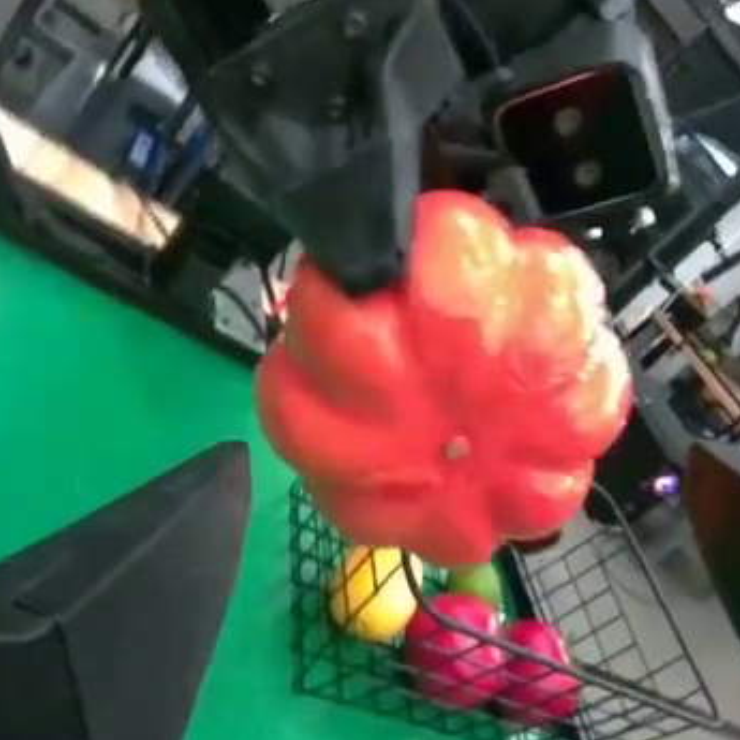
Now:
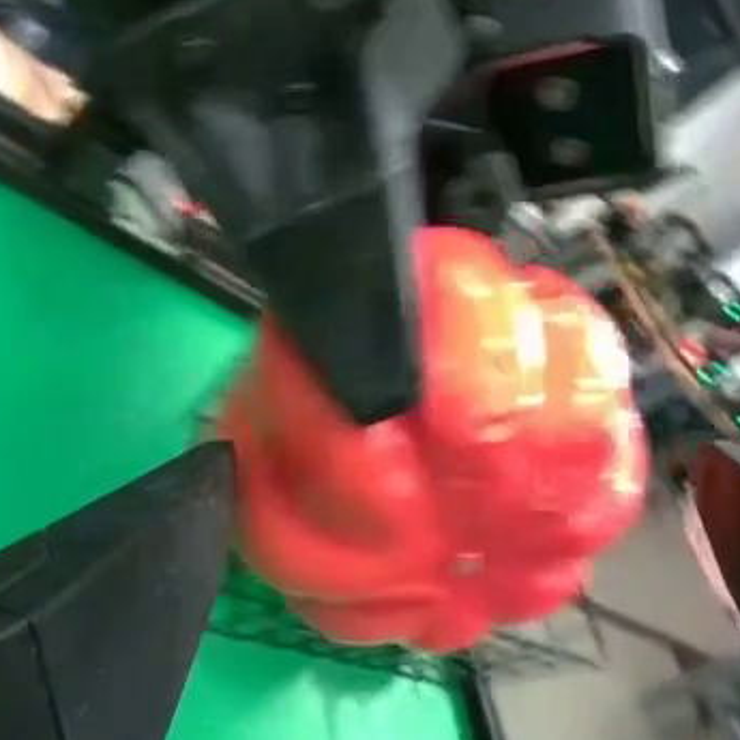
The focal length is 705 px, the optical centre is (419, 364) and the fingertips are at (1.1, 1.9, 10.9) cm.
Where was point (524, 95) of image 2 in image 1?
[540, 130]
